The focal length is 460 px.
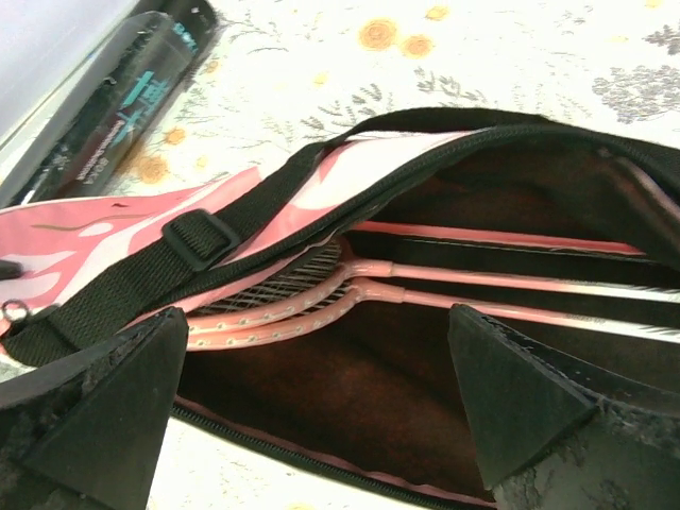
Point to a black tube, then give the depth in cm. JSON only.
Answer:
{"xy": [119, 101], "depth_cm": 39.2}

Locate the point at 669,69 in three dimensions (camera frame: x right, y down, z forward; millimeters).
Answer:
(247, -139, 355)

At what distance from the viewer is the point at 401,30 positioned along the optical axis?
41.7 centimetres

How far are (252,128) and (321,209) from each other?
0.276 metres

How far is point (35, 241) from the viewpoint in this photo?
0.263 m

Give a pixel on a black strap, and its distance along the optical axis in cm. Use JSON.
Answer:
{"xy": [193, 234], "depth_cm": 16.8}

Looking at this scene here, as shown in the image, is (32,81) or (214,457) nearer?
(214,457)

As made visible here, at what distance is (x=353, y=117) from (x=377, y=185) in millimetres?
253

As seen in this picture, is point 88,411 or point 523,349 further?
point 523,349

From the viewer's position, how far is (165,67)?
40.9 centimetres

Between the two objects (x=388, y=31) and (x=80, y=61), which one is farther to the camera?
(x=80, y=61)

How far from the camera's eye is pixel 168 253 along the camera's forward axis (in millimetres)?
166

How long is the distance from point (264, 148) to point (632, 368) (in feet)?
1.030

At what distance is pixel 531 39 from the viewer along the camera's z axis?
1.269 feet

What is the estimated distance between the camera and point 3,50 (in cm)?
49.5

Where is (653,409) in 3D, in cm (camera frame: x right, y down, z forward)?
(4.4, 2.2, 6.6)

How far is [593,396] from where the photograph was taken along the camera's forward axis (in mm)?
77

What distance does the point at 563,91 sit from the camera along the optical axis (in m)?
0.366

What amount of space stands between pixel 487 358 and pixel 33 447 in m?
0.099
